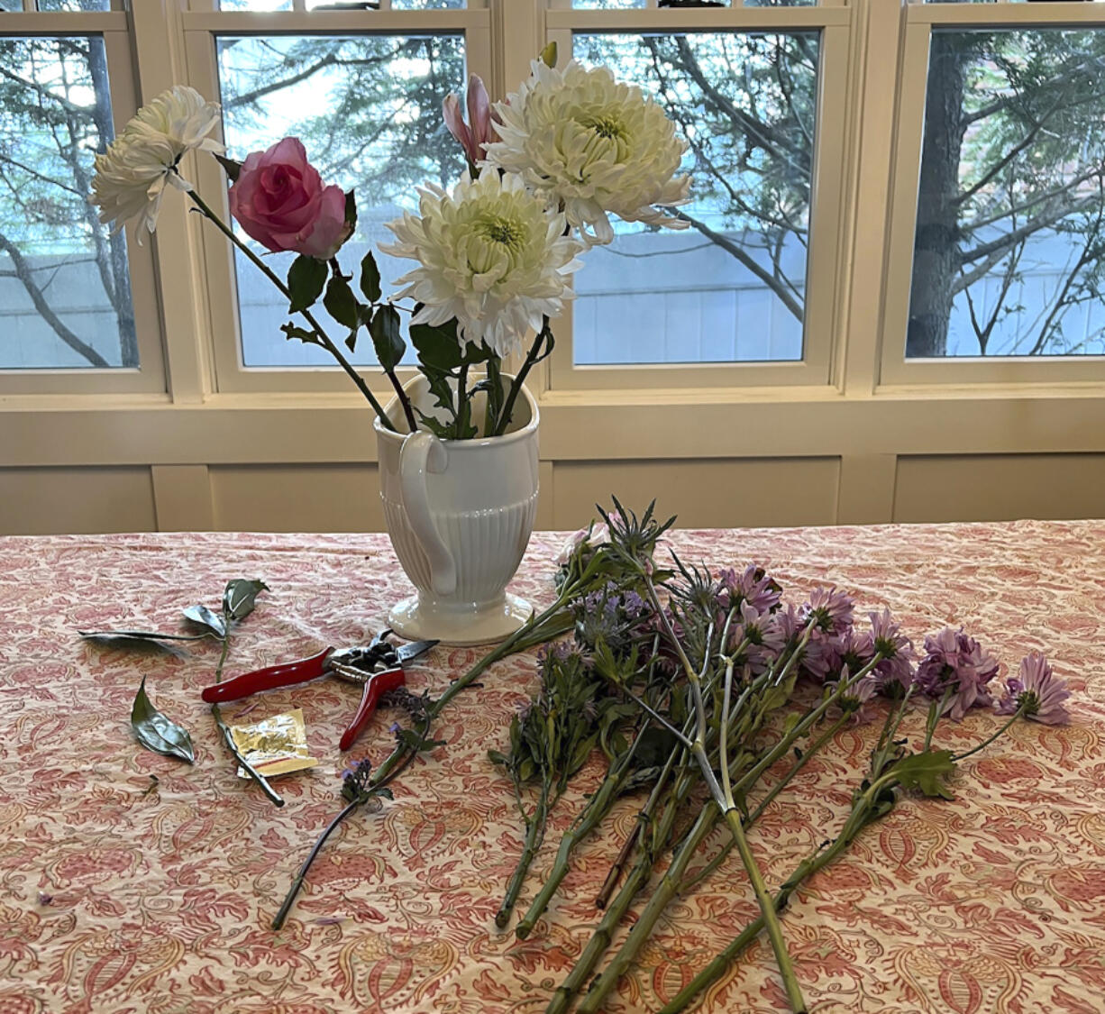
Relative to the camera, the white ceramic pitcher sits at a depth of 1.37 m.
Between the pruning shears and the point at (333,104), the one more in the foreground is the pruning shears.
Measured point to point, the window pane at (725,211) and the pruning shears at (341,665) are 1.22 m apart.
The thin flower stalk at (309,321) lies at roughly 1.33 m from the camera.
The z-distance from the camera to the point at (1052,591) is 1.50 m.
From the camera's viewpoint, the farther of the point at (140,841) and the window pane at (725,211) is the window pane at (725,211).
